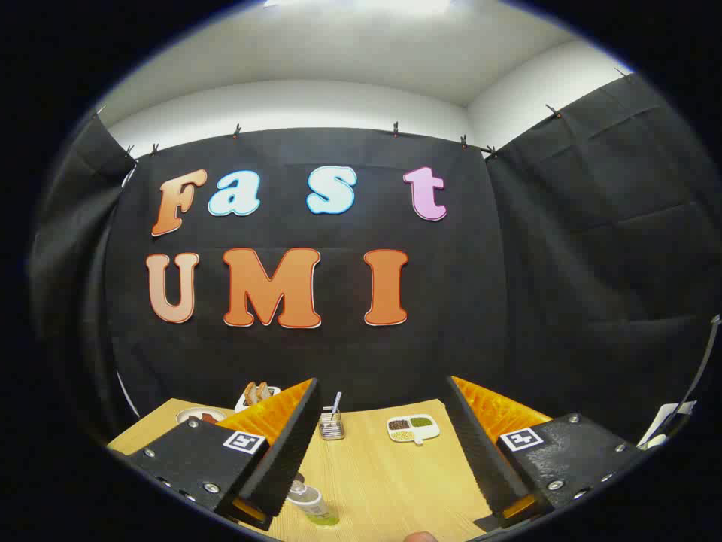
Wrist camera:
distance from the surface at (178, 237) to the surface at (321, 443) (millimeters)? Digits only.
1010
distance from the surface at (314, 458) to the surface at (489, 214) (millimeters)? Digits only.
1263
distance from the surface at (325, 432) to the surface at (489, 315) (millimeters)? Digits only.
793
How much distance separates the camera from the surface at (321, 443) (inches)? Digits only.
21.1
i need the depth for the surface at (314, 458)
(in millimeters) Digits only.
454
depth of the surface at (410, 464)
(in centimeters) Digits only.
41.3
